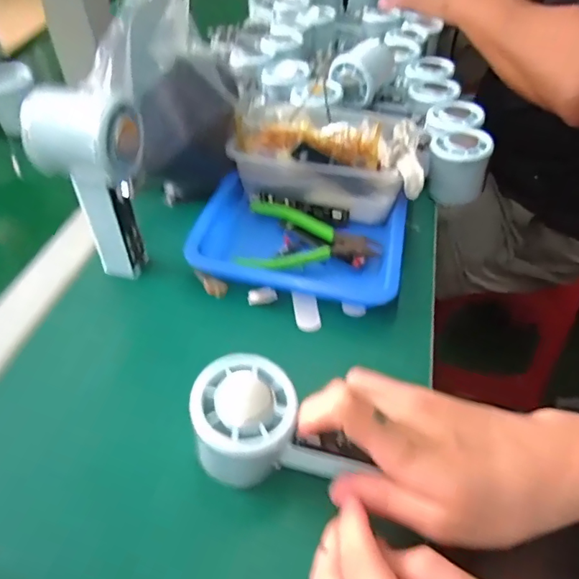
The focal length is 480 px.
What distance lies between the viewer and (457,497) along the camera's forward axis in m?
0.234

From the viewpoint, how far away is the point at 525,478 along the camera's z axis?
0.237m

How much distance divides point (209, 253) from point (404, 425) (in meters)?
0.211

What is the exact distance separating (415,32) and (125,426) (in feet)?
2.017

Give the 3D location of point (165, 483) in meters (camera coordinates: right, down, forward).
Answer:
(-0.085, 0.133, 0.336)

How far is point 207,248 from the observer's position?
1.285 feet

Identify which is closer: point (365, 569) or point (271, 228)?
point (365, 569)

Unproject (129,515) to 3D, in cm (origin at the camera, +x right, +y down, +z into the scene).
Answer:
(-10.3, 14.6, 31.7)

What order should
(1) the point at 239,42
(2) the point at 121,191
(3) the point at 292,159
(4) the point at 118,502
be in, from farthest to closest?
(1) the point at 239,42 → (3) the point at 292,159 → (2) the point at 121,191 → (4) the point at 118,502

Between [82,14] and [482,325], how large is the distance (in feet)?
3.512

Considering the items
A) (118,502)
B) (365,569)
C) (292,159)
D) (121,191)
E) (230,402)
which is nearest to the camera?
(365,569)

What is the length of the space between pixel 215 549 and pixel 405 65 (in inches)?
22.20

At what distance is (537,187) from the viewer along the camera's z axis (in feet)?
2.329

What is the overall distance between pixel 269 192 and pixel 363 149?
9.4 centimetres

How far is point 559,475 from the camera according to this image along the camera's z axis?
240 mm

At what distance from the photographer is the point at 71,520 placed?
1.003 ft

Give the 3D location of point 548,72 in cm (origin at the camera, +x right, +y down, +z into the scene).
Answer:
(27.5, -23.0, 50.3)

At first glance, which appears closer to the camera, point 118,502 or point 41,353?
point 118,502

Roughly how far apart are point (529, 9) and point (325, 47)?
263mm

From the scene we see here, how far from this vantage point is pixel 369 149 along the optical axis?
411 mm

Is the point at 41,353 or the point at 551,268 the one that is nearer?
the point at 41,353

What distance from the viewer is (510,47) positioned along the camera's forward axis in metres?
0.552

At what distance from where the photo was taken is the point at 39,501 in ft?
1.007
